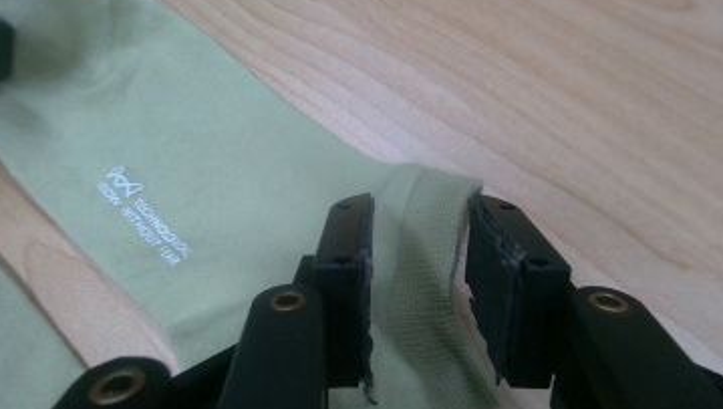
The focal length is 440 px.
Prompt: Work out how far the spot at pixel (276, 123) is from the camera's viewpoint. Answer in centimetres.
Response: Maybe 14.9 centimetres.

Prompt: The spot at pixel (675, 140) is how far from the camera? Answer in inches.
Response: Roughly 5.4 inches.

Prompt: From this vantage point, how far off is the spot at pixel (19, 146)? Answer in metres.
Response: The camera is 0.152 metres from the spot at pixel (19, 146).

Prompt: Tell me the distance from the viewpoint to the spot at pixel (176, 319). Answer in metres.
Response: Approximately 0.119 metres.

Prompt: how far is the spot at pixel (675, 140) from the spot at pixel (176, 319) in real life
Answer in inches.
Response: It comes to 6.4 inches.

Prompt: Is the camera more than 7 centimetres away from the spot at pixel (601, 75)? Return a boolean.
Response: true

